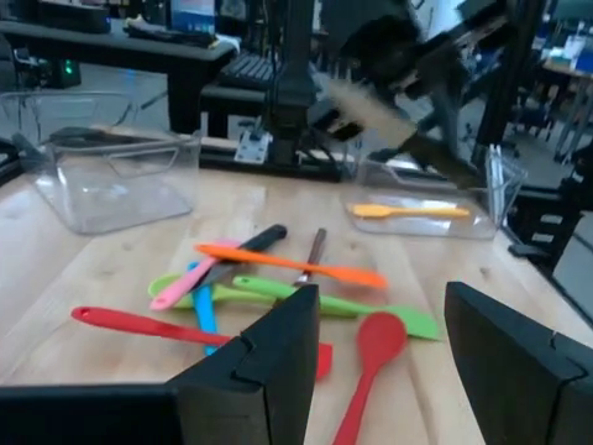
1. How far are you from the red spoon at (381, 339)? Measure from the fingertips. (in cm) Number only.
25.6
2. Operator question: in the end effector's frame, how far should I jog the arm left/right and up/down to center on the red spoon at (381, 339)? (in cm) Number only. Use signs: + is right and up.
(2.4, -15.8)
